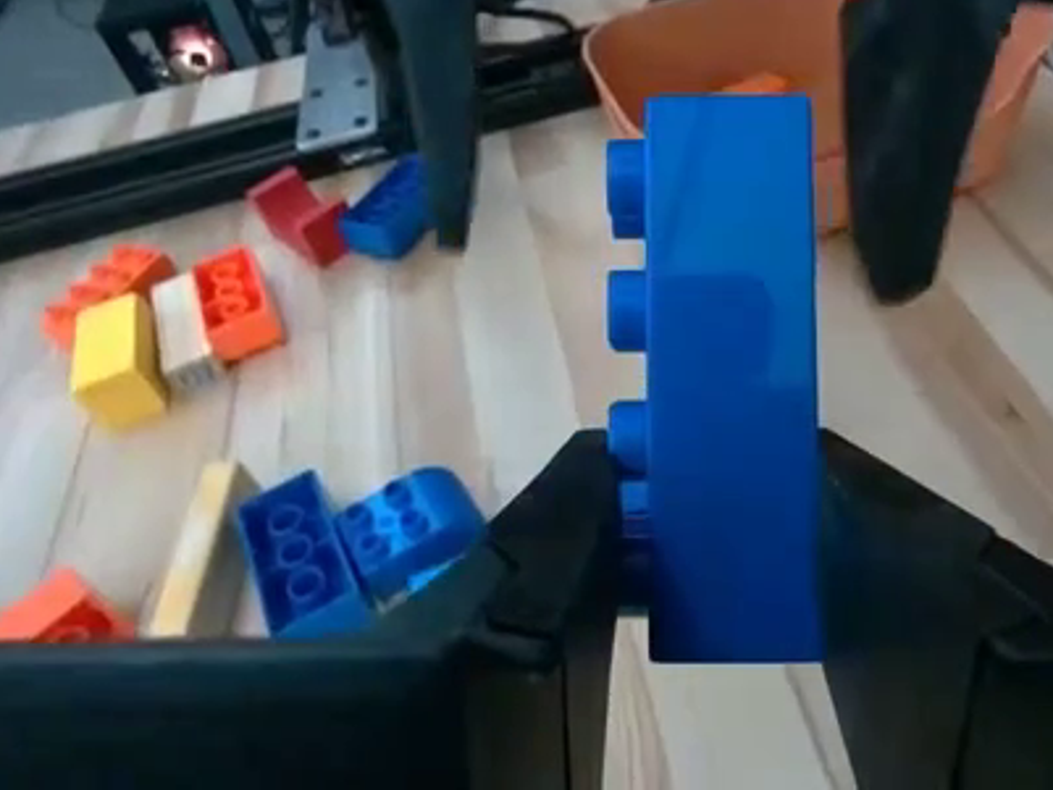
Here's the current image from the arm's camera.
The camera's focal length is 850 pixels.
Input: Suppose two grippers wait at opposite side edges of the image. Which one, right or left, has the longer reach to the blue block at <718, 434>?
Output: left
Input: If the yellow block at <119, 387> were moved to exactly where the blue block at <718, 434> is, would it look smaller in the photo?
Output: no
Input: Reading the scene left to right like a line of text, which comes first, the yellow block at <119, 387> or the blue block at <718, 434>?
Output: the yellow block
